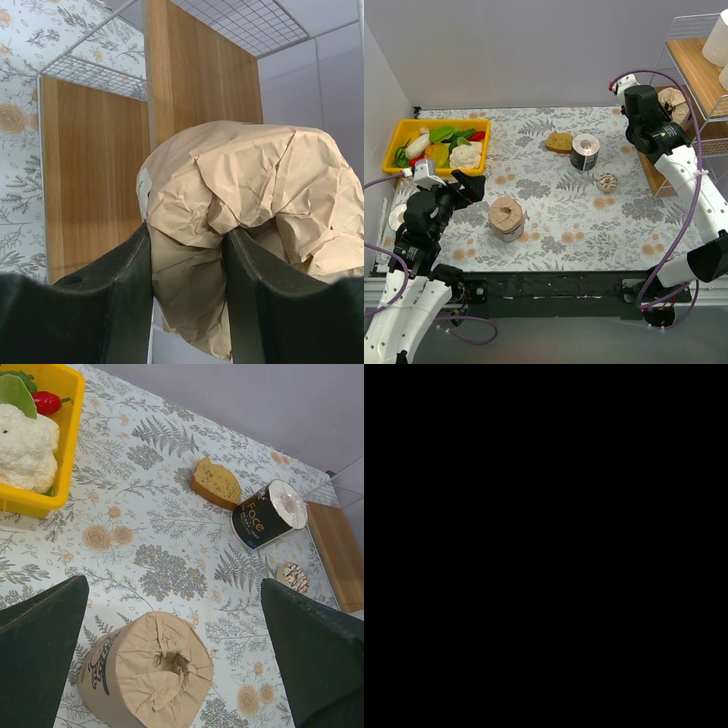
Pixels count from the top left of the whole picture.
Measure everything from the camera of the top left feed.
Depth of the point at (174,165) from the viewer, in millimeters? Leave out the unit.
124

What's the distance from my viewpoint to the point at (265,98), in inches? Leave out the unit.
18.1

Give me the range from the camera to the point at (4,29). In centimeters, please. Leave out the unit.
40.5

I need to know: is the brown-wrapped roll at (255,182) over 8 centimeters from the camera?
Yep.

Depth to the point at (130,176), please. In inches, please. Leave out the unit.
20.2

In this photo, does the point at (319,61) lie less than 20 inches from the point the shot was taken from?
Yep.

